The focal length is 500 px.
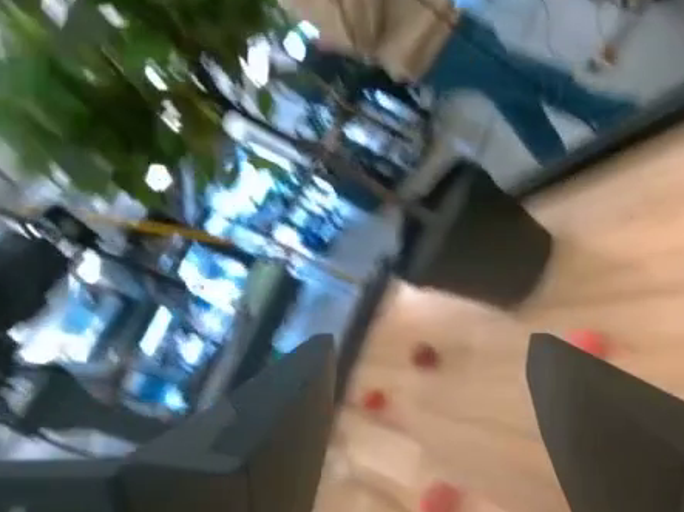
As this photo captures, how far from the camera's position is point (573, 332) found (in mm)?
335

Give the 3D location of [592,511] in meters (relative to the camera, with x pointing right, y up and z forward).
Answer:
(0.040, -0.041, 0.076)

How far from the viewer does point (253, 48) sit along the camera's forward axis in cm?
36.4

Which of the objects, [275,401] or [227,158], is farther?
[227,158]

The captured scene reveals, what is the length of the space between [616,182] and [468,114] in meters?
3.712

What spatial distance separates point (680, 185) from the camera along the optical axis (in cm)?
30.8

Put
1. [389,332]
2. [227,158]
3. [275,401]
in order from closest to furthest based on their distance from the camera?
[275,401], [227,158], [389,332]

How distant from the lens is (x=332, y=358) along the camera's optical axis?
3.94 inches

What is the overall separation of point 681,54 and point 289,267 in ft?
5.632

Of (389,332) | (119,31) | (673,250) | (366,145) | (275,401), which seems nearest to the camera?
(275,401)

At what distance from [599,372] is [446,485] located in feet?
1.127

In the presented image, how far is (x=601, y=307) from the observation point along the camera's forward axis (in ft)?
1.055

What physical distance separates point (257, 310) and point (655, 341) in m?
0.885

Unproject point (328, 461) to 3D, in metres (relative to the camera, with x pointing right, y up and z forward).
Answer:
(-0.018, -0.283, 0.686)

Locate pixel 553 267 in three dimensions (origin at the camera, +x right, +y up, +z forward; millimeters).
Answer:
(173, -9, 394)

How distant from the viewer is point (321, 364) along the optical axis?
8.9 centimetres

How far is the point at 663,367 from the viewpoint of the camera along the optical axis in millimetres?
252

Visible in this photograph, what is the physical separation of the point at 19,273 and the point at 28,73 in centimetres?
16.3

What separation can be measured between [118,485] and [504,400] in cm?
37.6

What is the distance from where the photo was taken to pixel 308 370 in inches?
3.35

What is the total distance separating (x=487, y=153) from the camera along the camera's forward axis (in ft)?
10.380

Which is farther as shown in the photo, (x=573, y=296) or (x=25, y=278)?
(x=25, y=278)

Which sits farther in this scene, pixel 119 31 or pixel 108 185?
pixel 108 185
